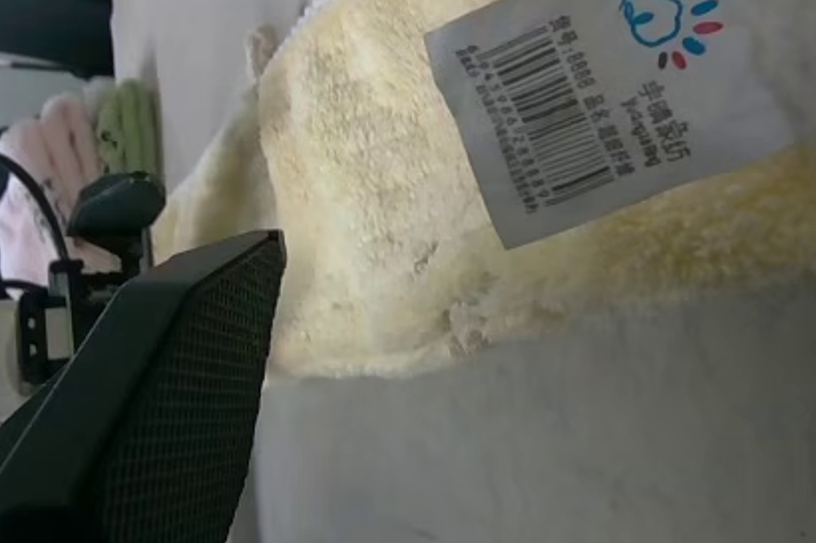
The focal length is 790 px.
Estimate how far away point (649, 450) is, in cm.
13.4
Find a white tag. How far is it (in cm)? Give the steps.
Pixel: (602, 88)
Opposite edges: (463, 138), (749, 35)
Size in pixels = √((749 − 463)² + (138 − 35)²) = 304 px
Actual size ≈ 3.4 cm
Depth = focal length × actual size ÷ size in pixels = 790 × 3.4 ÷ 304 = 8.8 cm
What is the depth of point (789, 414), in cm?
10.8
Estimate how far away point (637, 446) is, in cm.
13.6
